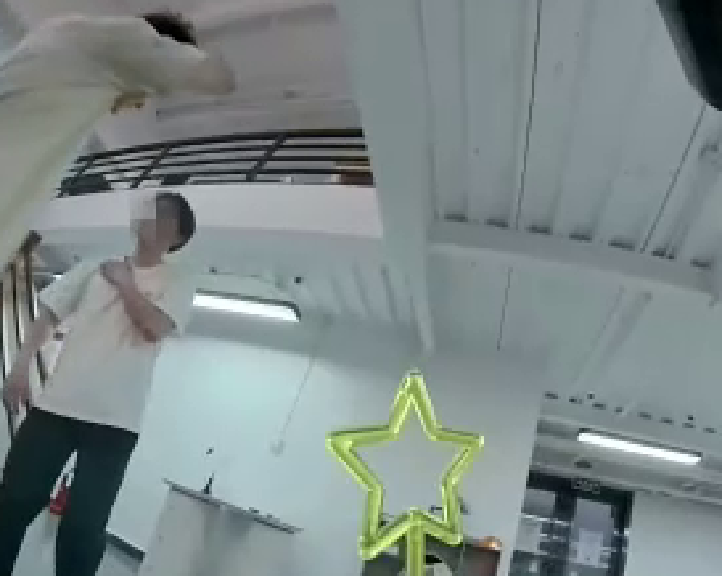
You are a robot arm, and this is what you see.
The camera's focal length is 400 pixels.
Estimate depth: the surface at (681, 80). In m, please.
1.285

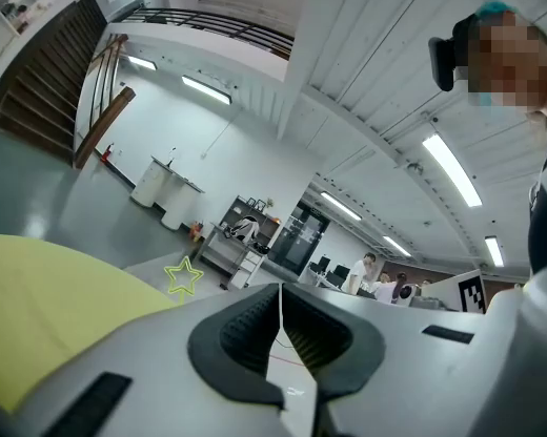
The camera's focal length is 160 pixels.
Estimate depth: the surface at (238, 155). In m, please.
2.703

